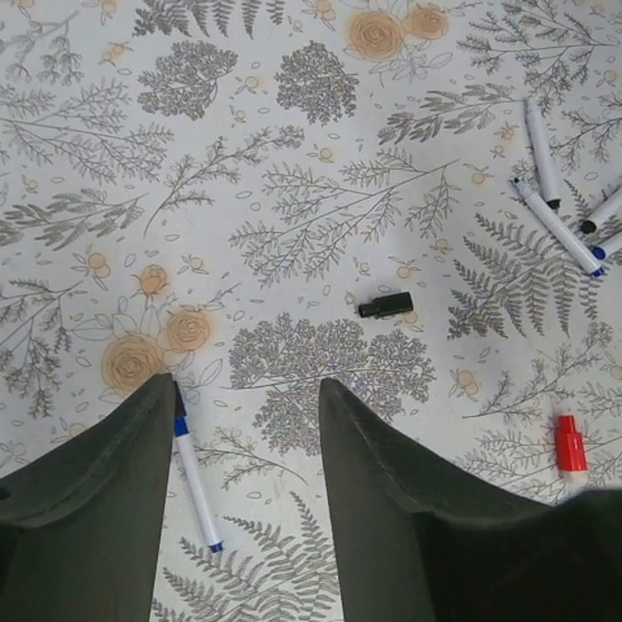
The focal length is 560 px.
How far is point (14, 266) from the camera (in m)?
0.355
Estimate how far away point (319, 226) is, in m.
0.372
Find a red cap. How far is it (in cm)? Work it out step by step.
Pixel: (569, 439)
Opposite edges: (566, 415), (573, 471)
Size in the image = sqrt((573 - 566)^2 + (471 - 415)^2) = 56 px
Actual size: about 3.4 cm
Depth = focal length * actual size / size in the image = 560 * 3.4 / 56 = 34.0 cm
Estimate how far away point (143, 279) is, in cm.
35.8
